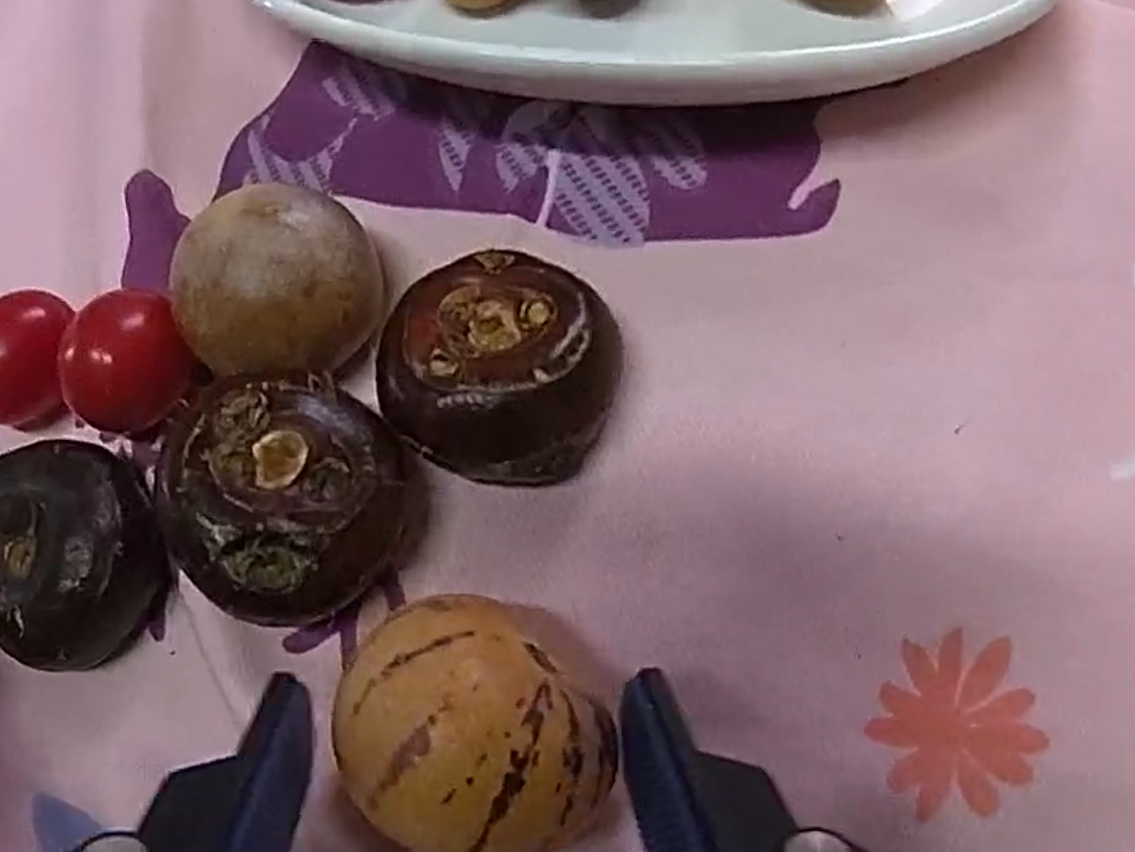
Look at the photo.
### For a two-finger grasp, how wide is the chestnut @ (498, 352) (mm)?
41 mm

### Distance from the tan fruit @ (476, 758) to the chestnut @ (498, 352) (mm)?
67 mm

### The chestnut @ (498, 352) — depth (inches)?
5.4 in

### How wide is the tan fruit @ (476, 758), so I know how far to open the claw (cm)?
3.9 cm

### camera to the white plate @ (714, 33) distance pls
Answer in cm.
17.4 cm

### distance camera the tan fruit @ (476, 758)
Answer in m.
0.101 m

